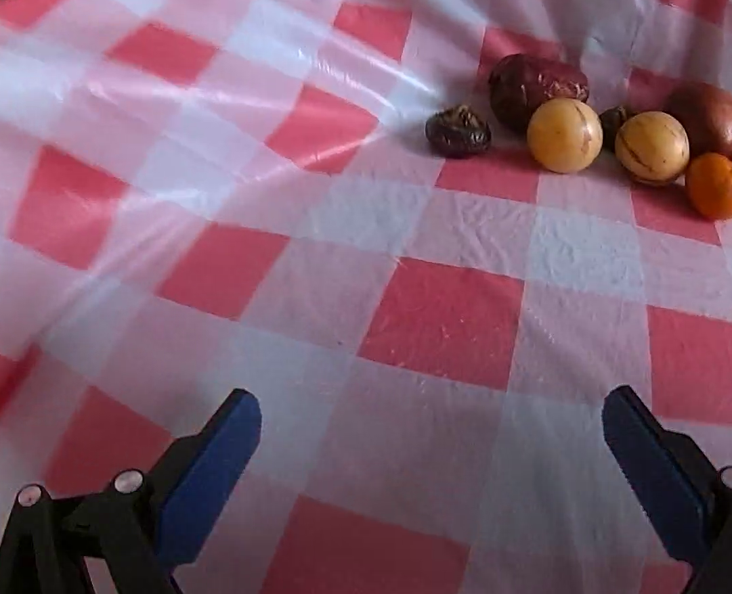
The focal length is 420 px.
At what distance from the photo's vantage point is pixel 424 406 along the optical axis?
0.458 feet

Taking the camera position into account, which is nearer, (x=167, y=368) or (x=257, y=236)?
(x=167, y=368)

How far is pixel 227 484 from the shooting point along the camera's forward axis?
0.299 ft

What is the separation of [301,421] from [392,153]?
0.564ft

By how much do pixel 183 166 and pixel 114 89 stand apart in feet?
0.20

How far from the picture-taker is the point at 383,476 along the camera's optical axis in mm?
125

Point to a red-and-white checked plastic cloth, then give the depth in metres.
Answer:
(449, 317), 0.162 metres

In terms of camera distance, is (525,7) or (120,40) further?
(525,7)

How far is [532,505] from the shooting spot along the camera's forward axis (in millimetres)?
111

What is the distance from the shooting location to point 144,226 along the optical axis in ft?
0.67

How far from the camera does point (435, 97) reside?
0.27 meters

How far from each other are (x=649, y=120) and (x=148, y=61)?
27.8 cm

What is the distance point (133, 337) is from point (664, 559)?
22.8cm

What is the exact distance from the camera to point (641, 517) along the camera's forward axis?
9.9 centimetres

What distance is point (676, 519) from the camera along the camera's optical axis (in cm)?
5.8

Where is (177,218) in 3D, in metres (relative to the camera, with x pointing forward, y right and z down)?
(0.215, -0.107, -0.042)

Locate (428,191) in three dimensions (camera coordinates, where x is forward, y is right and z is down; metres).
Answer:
(0.217, 0.033, -0.056)

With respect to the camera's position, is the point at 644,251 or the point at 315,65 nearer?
the point at 644,251
